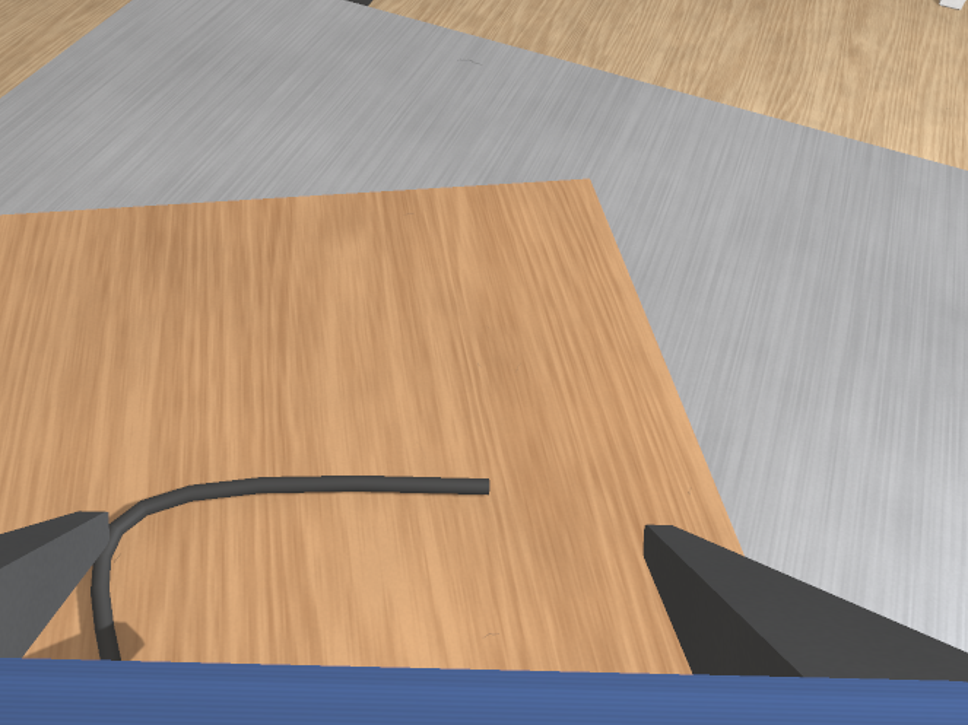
Operator: Still short of the point at (x=809, y=537) after the jaws advance 4 centimetres straight ahead? Write 1 for yes and 0 for no.
Robot: 1
Operator: fingertips to the point at (x=389, y=145) under 40 centimetres? Write 1 for yes and 0 for no.
Robot: 1
Operator: Does reaching the point at (x=809, y=537) mean moving the hand left or right? Reply in plain English.
Robot: I'm going with right.
Operator: In the gripper's frame of reference, is the point at (x=809, y=537) up or down from the jaws' axis, and how much? Reply in plain English.
Robot: Jog 4 centimetres down.
